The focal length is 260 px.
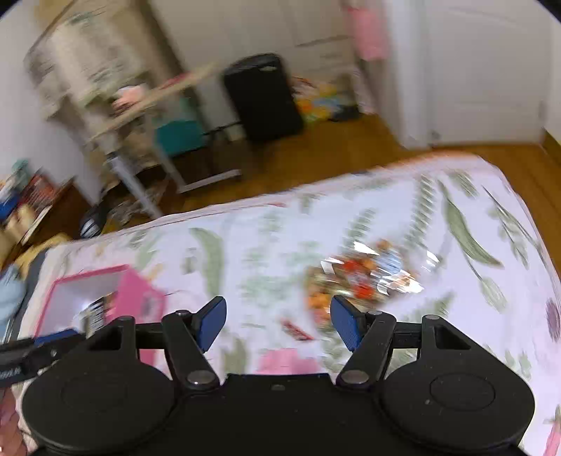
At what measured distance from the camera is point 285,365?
11.61 inches

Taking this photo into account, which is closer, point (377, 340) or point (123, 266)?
point (377, 340)

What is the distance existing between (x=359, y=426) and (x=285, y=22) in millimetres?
1732

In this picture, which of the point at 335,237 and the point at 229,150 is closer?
the point at 335,237

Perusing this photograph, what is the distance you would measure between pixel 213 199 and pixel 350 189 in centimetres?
103.6

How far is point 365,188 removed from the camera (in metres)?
0.43

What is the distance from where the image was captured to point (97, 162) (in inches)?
59.00

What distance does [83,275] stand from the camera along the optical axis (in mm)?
399

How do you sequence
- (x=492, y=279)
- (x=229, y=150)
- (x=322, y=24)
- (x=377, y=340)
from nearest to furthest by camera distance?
(x=377, y=340), (x=492, y=279), (x=322, y=24), (x=229, y=150)

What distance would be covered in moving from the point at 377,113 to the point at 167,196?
1.36m

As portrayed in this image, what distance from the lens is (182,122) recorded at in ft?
4.53

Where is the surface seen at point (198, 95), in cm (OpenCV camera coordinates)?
(-48.5, -92.5, 140.0)

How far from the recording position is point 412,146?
1.12m

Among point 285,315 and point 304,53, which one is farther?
point 304,53

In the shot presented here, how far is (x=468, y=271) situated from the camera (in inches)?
10.91

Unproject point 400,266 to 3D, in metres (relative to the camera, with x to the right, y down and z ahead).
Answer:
(0.154, 0.028, 0.299)

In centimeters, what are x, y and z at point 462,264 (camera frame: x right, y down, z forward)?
(25.0, 2.8, 28.7)

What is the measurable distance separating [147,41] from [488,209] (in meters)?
1.91

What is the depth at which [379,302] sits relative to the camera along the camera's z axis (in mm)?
292

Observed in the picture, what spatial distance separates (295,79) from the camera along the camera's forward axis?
141.7 centimetres

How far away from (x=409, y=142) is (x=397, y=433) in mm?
1361

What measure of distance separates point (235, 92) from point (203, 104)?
0.960 feet

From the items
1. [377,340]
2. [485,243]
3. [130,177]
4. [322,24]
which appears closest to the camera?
[377,340]
